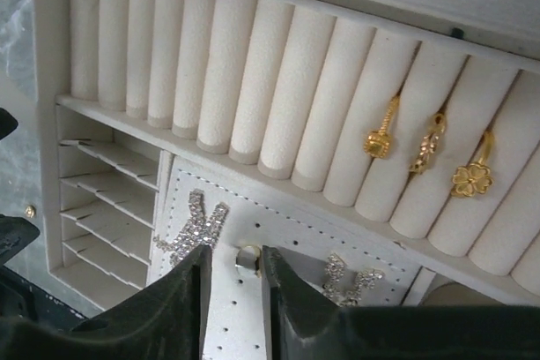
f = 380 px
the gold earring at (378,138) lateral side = right
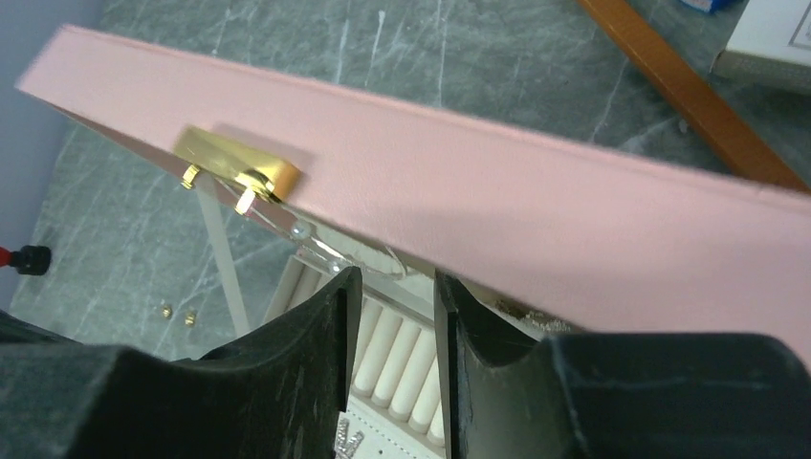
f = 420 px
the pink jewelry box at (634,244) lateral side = right
